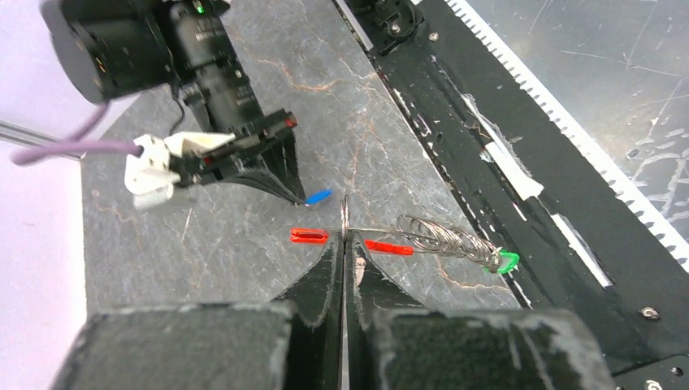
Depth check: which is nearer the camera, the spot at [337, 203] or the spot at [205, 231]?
The spot at [337, 203].
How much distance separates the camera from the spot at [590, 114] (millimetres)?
Approx. 324 millimeters.
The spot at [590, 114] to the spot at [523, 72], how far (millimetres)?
Approx. 79 millimeters.
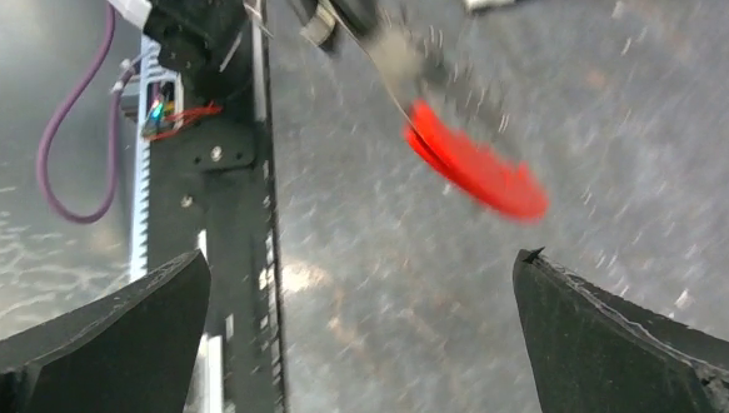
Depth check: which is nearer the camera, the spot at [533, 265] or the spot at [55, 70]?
The spot at [533, 265].
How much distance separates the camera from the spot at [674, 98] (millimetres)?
Approx. 539 millimeters.
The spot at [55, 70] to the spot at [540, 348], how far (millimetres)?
Approx. 592 millimeters.
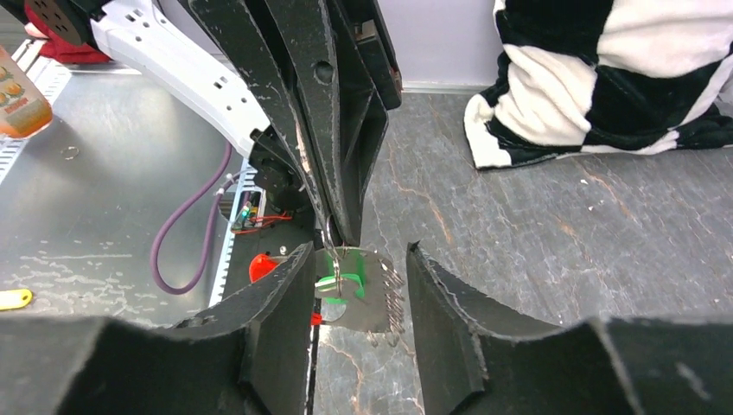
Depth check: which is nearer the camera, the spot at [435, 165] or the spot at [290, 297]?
The spot at [290, 297].
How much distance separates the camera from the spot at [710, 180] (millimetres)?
Approx. 563 millimeters.
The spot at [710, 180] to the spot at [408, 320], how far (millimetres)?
Approx. 696 millimeters.
